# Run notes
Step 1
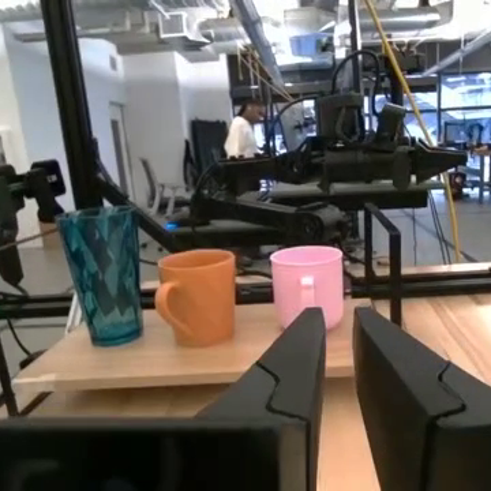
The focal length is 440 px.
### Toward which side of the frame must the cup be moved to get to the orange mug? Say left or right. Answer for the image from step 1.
Right

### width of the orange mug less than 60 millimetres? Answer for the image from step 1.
No

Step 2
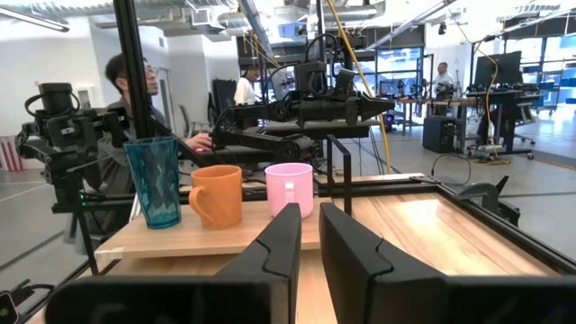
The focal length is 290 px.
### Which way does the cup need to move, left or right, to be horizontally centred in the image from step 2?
Right

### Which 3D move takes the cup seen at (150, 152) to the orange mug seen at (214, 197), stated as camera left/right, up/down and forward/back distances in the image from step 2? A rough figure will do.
110 millimetres right; 75 millimetres down; 7 millimetres back

